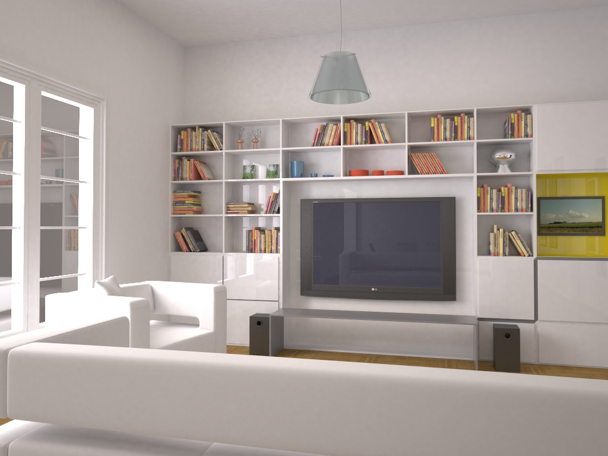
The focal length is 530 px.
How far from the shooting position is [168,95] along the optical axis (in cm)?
602

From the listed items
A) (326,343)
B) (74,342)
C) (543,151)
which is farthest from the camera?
(326,343)

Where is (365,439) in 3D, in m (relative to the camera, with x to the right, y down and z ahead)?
(0.19, 0.67, 1.59)

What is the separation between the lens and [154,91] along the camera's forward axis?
225 inches

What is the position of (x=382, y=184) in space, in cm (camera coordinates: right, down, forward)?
(84, -35, 569)

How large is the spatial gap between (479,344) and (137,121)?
4087 mm

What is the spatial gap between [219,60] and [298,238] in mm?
2353

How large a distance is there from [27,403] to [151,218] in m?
3.85

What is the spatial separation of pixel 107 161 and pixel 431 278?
11.2 ft

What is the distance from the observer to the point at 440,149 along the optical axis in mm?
5544

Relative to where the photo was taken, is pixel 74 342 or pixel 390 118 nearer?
pixel 74 342

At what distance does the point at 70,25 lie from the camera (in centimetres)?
446

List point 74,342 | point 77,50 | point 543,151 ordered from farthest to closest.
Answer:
1. point 543,151
2. point 77,50
3. point 74,342

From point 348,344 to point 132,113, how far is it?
3326 millimetres

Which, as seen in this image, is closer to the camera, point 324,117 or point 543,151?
point 543,151

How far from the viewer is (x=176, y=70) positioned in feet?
20.3

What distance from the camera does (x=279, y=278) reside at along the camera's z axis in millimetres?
5678

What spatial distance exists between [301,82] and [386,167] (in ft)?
4.63

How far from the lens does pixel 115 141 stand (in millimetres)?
5051

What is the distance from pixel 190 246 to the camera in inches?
238

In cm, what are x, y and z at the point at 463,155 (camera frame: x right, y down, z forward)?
(166, -64, 548)

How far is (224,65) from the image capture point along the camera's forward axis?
6.30 metres

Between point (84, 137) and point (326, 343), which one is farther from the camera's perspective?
point (326, 343)
